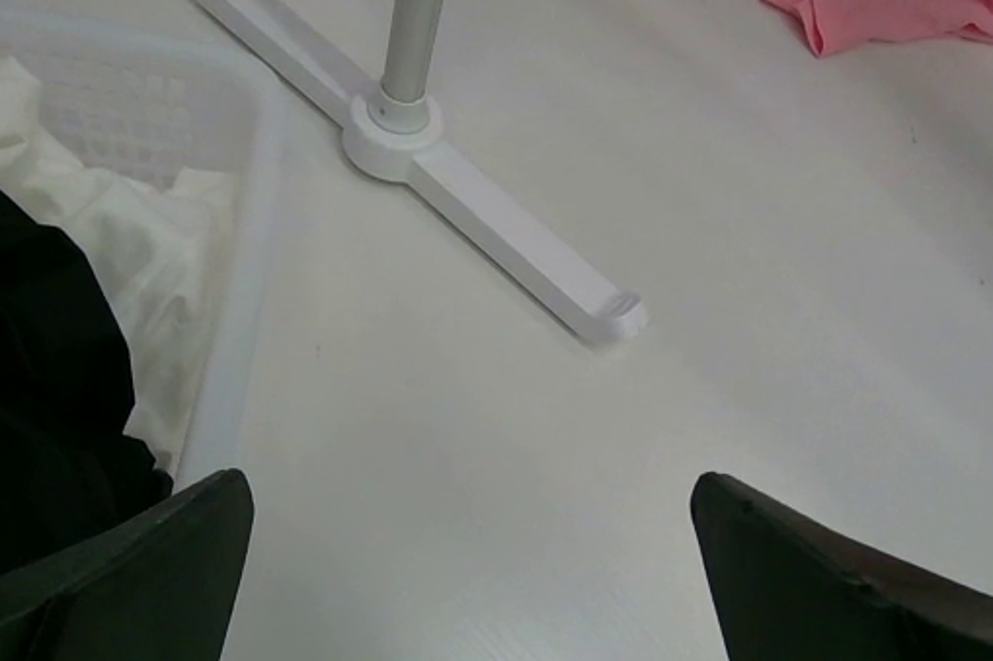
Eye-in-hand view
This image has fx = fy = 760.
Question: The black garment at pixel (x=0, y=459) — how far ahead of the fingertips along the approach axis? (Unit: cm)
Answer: About 4.1 cm, forward only.

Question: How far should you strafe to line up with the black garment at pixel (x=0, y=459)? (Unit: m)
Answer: My estimate is 0.135 m left.

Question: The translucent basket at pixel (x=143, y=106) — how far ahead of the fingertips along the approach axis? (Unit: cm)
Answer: The translucent basket at pixel (x=143, y=106): 24.6 cm.

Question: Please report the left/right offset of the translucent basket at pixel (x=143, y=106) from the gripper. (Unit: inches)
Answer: 6.2 in left to line up with the translucent basket at pixel (x=143, y=106).

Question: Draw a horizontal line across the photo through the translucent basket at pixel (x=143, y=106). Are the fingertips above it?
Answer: No.

